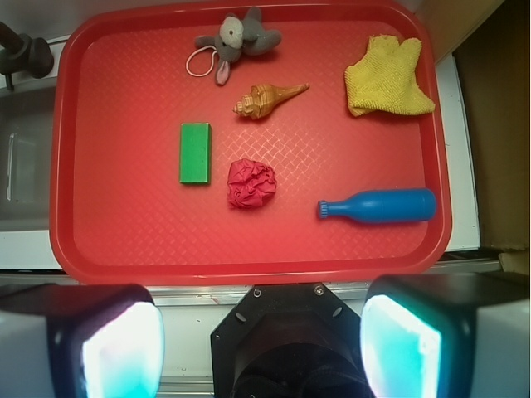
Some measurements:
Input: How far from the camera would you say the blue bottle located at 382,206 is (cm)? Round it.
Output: Close to 26 centimetres.
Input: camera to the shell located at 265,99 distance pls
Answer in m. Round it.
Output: 0.28 metres or so.
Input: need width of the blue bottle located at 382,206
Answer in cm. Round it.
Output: roughly 3 centimetres
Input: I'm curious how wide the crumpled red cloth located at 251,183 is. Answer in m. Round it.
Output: Around 0.05 metres, I'd say.
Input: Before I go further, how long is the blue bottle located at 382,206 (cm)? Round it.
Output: Approximately 11 centimetres.
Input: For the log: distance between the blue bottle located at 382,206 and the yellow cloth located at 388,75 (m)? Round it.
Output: Roughly 0.14 metres.
